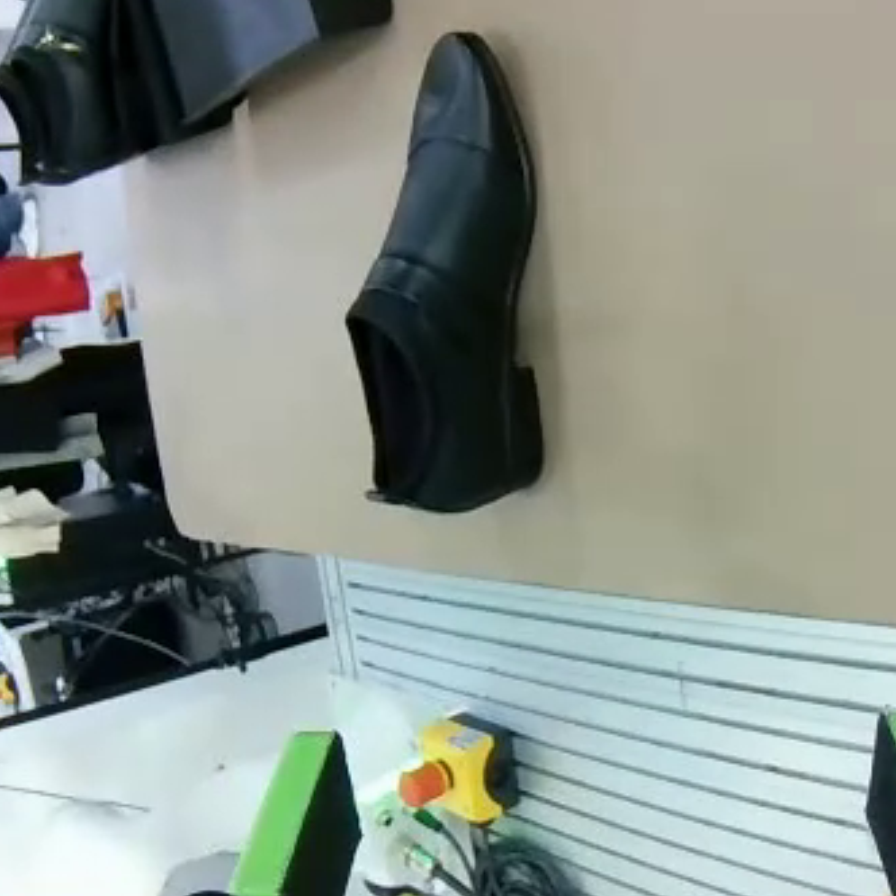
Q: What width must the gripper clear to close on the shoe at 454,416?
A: 8.3 cm.
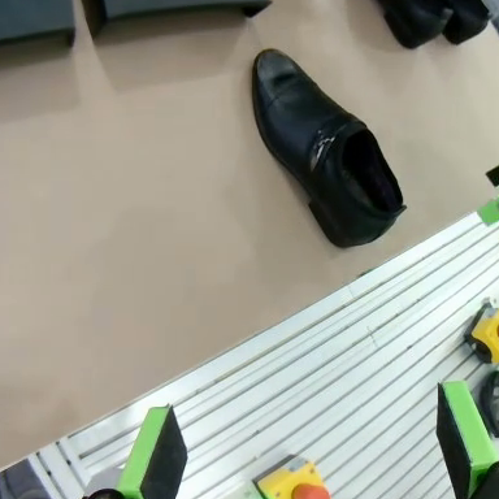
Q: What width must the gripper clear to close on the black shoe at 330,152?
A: 10.0 cm.
